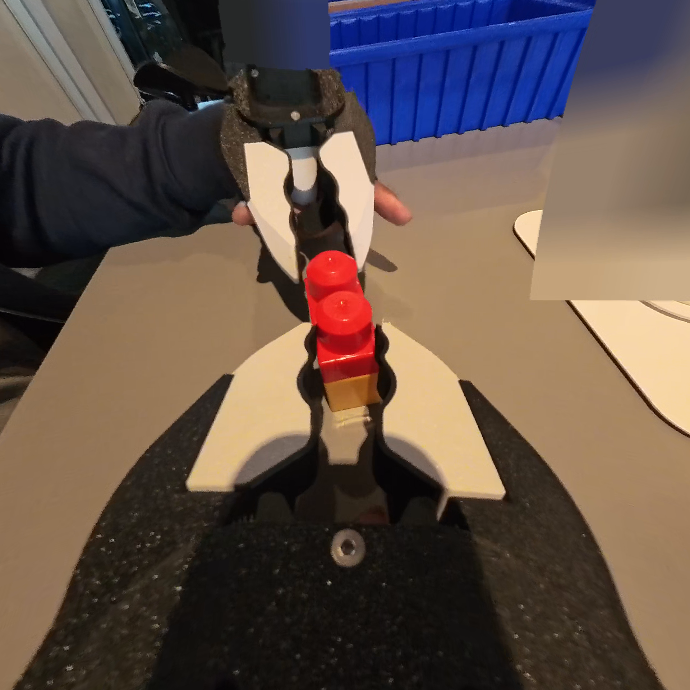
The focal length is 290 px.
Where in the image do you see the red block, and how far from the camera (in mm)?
(345, 347), 132 mm

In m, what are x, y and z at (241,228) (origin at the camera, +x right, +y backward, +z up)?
(-0.112, -0.313, 0.126)

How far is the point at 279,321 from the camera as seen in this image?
0.760ft

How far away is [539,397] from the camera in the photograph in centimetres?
17.8

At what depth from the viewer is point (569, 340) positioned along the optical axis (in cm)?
19.9

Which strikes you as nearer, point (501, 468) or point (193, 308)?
point (501, 468)

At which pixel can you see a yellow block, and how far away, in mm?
[351, 392], 162 mm

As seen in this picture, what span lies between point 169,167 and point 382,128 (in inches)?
10.66

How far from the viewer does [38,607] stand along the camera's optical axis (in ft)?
0.454

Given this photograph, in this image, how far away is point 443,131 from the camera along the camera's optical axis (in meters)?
0.400

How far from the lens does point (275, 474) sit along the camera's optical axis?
0.066 m

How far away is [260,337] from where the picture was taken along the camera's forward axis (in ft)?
0.734

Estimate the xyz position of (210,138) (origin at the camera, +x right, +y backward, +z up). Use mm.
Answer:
(-120, -260, 185)

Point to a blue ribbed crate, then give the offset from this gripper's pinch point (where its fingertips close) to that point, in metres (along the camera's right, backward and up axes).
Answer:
(448,74), offset (0.123, -0.201, 0.314)

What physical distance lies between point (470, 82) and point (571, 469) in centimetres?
44.0

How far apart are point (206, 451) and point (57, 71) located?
351.7 cm

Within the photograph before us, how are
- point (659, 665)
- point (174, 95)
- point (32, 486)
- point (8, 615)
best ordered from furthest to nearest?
point (174, 95) > point (32, 486) > point (8, 615) > point (659, 665)

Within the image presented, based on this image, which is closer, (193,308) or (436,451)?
(436,451)

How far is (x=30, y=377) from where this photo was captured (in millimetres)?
236

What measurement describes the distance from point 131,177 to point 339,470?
1.051 feet
